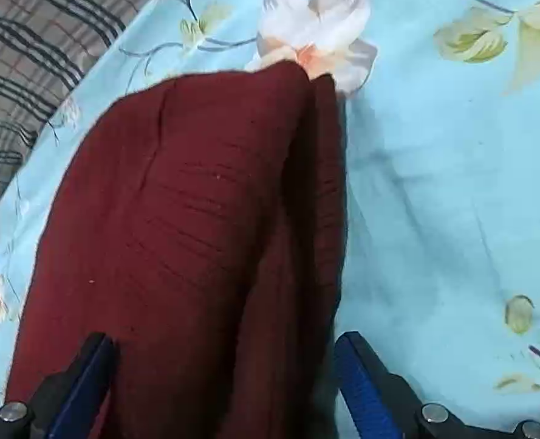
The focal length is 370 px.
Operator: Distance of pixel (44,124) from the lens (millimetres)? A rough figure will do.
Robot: 424
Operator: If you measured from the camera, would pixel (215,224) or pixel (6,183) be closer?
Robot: pixel (215,224)
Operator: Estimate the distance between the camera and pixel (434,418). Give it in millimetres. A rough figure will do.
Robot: 71
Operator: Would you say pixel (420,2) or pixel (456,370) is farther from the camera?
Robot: pixel (420,2)
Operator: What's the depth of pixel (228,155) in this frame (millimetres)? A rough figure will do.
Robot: 120
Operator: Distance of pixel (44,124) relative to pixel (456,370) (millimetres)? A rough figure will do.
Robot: 511
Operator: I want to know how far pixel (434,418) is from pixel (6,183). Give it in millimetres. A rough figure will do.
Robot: 676
